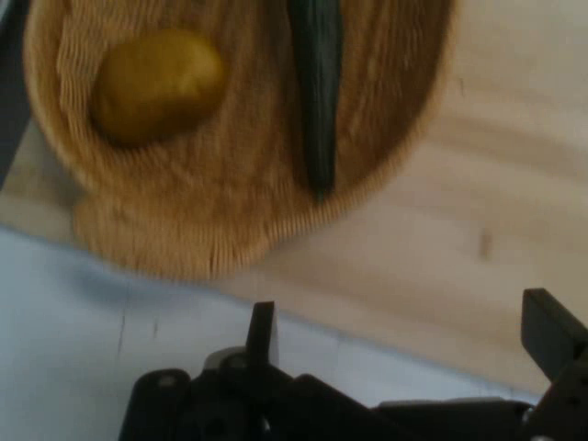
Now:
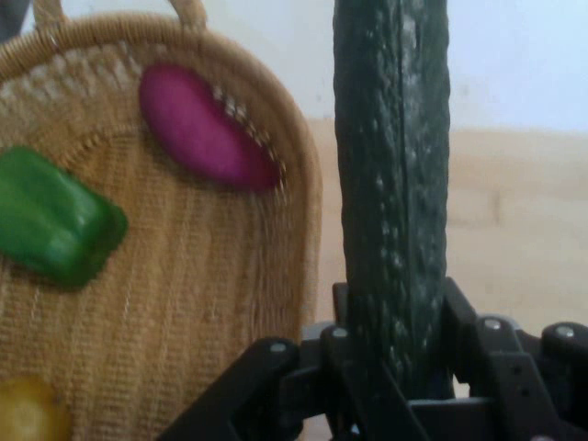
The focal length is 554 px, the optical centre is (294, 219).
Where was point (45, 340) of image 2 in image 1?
[202, 26]
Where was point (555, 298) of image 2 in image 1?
out of view
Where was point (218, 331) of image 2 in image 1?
[353, 39]
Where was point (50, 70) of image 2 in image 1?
out of view
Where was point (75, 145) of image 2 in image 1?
out of view
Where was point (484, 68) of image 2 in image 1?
out of view
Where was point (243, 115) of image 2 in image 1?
out of view
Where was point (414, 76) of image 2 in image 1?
out of view
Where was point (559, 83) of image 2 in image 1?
out of view
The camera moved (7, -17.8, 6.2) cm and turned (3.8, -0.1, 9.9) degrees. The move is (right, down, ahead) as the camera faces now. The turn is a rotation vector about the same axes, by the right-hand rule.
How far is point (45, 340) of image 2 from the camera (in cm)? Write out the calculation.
In image 1: (202, 26)
Lens distortion: small
Corrected for the turn = (202, 26) rotated by (-3.8, 0.1, -9.9) degrees = (177, 84)
Shift in y = 84 - 340 = -256 px
Pixels from centre = 84 - 219 = -135 px
Depth = (focal length * move down - pixels from centre * move ahead) / shift = (554 * (-17.8) - (-135) * 6.2) / (-256) = (-9861.2 - (-837)) / (-256) = -9024.2 / (-256) = 35.3 cm
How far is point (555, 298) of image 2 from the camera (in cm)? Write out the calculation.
In image 1: out of view, so can't triangulate
Depth ≈ 33.8 cm
